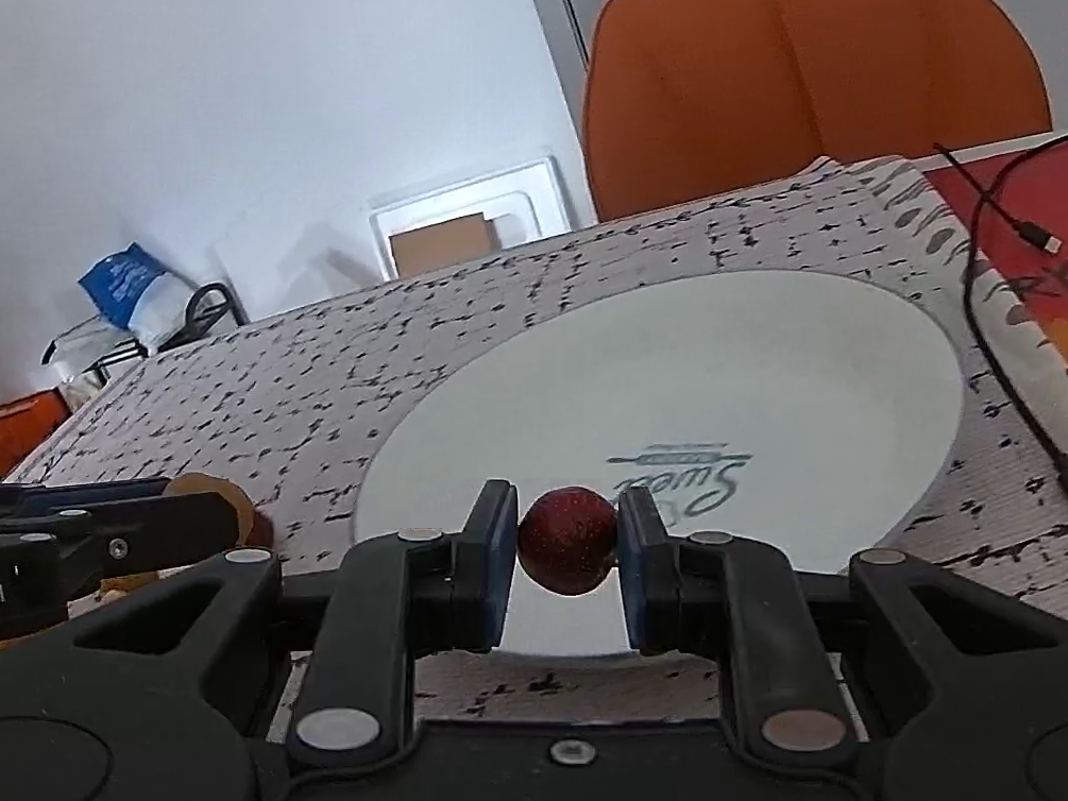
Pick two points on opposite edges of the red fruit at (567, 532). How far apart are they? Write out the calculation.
Physical size ~ 1.8 cm
Endpoints: (563, 594), (570, 488)
Size in pixels = sqrt((570 - 563)**2 + (594 - 488)**2) = 106 px
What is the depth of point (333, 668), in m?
0.065
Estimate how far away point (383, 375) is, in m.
0.440
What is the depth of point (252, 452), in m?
0.396
